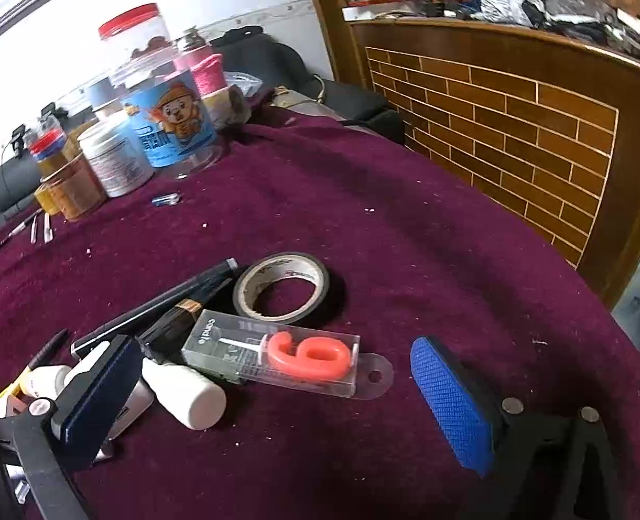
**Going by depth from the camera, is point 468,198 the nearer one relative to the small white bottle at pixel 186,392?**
No

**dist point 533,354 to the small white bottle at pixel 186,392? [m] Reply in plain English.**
I get 0.179 meters.

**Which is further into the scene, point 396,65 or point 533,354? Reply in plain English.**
The more distant is point 396,65.

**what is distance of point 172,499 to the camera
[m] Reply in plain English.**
Around 0.117 meters.

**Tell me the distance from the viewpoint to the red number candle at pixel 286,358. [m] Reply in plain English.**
It's roughly 0.155 meters from the lens.

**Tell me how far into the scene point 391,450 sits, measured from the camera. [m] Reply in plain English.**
Around 0.128 meters.

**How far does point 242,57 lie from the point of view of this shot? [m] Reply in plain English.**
Roughly 1.218 meters from the viewpoint.

